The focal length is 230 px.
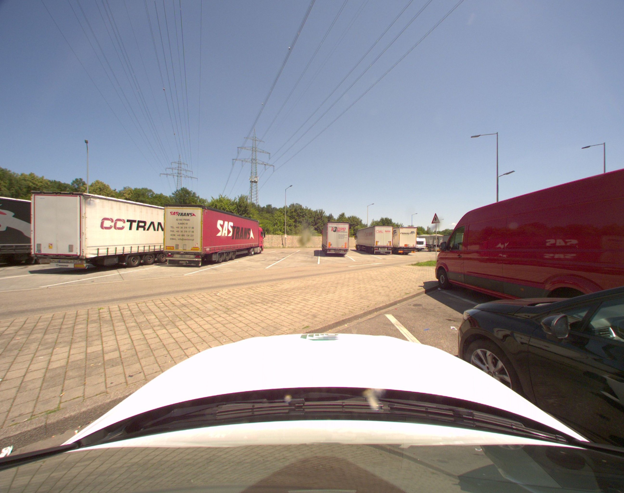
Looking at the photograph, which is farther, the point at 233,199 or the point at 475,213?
the point at 233,199

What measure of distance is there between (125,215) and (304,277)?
1170cm

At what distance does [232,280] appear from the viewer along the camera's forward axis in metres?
9.88

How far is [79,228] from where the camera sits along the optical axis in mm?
11157

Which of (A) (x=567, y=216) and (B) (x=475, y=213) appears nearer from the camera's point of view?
(A) (x=567, y=216)

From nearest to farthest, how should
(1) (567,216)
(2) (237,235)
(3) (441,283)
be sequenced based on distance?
(1) (567,216) < (3) (441,283) < (2) (237,235)

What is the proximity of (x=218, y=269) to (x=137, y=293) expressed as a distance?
24.8ft

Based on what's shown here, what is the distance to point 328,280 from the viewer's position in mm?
9189

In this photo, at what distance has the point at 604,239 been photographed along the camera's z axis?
3.22m

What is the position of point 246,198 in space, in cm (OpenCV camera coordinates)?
(-1428, -931, 4764)

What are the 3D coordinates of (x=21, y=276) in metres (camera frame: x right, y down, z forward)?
(-14.02, 1.47, 11.09)

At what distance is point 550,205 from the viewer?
407cm

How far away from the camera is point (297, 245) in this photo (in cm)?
5126

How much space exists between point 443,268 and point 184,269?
45.9ft

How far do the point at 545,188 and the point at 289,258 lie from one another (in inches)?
802

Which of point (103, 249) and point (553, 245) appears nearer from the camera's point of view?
point (553, 245)

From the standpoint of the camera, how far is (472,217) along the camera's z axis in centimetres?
648

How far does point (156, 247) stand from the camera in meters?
16.5

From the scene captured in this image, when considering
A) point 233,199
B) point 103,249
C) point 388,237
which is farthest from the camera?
point 233,199

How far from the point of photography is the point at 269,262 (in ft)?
64.3

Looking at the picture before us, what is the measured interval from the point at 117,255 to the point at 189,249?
12.1ft

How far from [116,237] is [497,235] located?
57.1ft

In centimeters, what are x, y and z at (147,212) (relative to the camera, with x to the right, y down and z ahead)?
(-1125, -214, 1553)
